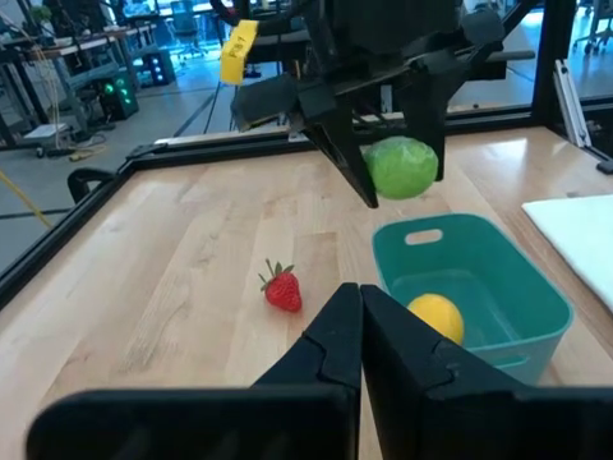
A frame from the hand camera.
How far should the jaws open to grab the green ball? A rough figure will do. Approximately 2 in.
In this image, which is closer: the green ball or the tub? It's the green ball.
